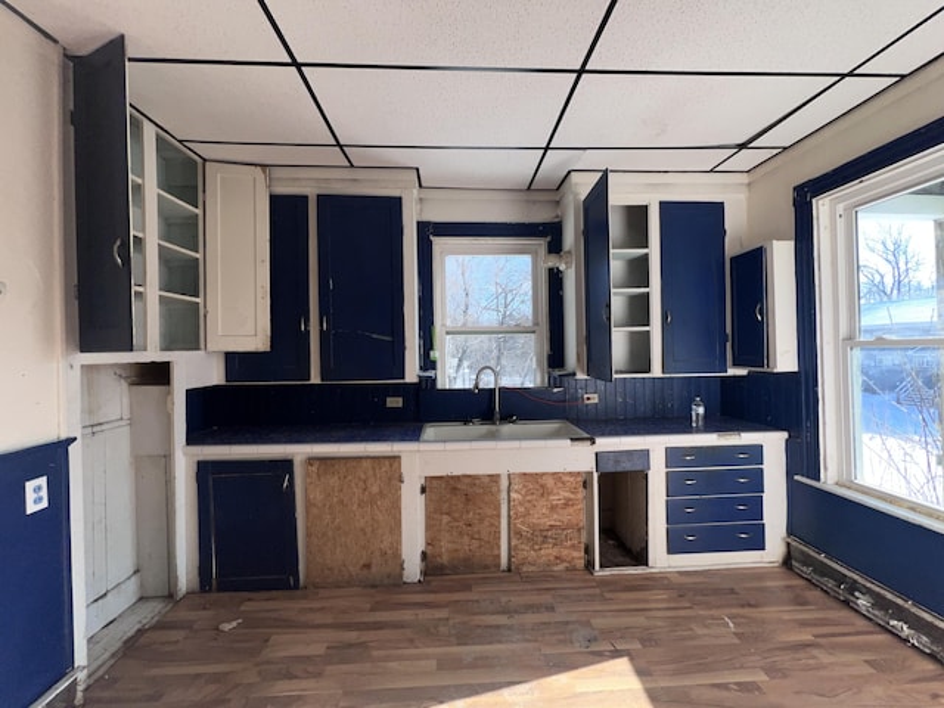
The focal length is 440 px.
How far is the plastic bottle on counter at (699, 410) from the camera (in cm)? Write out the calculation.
Edge pixels: (698, 396), (698, 428)
True span ≈ 21.9 cm
Apparent span = 428 - 396 = 32 px
Distance = focal length * true span / apparent span = 440 * 21.9 / 32 = 301.1 cm
